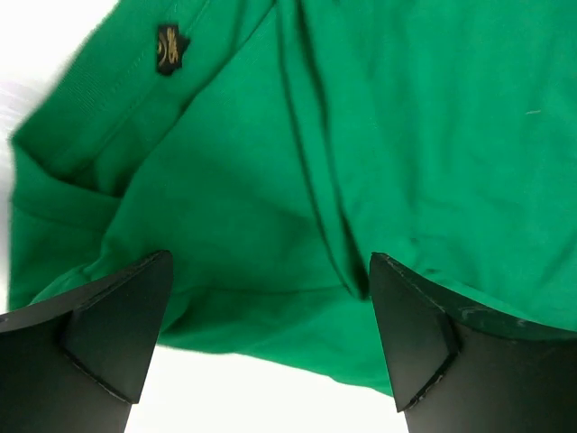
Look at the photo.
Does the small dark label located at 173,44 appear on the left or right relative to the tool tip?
left
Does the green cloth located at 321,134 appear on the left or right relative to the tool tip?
right
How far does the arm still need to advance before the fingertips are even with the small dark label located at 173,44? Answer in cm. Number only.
5.2
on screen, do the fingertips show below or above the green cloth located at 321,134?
below
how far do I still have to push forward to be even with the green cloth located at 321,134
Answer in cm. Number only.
5.5
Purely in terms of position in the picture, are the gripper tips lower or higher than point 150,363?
higher
